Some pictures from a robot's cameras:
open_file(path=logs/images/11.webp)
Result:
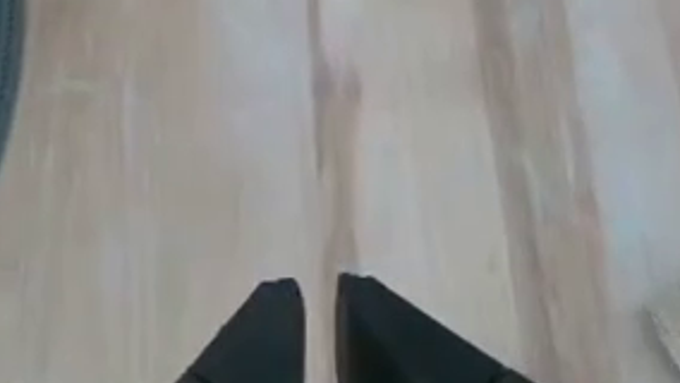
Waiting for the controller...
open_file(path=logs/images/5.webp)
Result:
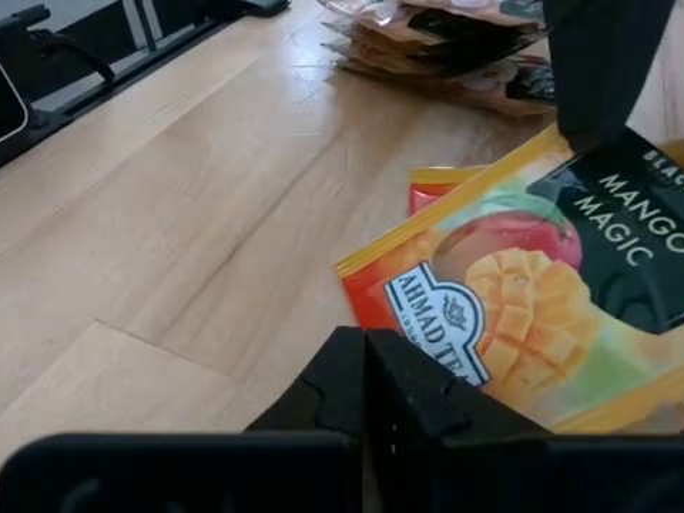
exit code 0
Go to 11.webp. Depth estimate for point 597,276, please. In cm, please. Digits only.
19.6
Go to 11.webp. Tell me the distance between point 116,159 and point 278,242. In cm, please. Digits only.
5.9
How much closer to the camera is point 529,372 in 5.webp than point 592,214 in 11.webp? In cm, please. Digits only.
9.2
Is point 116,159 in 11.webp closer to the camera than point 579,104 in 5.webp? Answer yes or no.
No
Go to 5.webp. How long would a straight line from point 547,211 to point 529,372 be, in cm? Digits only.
4.4
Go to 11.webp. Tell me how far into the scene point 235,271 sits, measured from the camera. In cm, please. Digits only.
21.2
